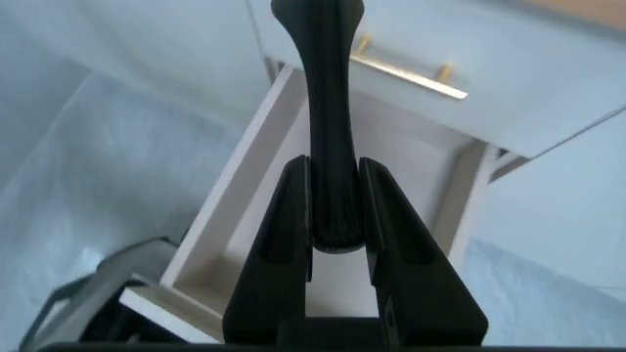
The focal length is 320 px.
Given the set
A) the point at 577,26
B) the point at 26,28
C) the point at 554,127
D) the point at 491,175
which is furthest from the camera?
the point at 26,28

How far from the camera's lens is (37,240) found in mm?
1032

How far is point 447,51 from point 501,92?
8.1cm

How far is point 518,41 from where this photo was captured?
0.274m

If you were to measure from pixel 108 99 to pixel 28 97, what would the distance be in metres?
0.222

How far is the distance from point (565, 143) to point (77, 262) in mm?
1256

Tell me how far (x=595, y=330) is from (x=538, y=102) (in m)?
0.931

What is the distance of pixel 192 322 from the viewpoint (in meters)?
0.407

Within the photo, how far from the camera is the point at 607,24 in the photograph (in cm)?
23.8

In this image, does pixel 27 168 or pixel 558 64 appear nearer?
pixel 558 64

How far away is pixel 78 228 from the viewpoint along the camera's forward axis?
3.397 feet

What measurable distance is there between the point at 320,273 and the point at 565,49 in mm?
468

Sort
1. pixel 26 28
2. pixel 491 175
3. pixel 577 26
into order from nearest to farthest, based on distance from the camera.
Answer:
pixel 577 26 → pixel 491 175 → pixel 26 28

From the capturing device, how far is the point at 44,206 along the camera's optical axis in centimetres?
106.2

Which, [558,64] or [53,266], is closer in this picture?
[558,64]

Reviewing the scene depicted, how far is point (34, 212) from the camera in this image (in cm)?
105.7

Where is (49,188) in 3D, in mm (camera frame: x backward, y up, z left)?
(-1080, -40, 895)

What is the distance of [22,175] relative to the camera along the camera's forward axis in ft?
3.605

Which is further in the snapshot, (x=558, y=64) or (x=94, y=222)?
(x=94, y=222)

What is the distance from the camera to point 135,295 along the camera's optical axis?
1.370 ft

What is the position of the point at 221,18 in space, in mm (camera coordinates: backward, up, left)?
(-433, 216, 123)

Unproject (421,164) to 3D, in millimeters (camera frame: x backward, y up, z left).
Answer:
(-619, 22, -211)

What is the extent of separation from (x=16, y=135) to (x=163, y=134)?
0.442 meters
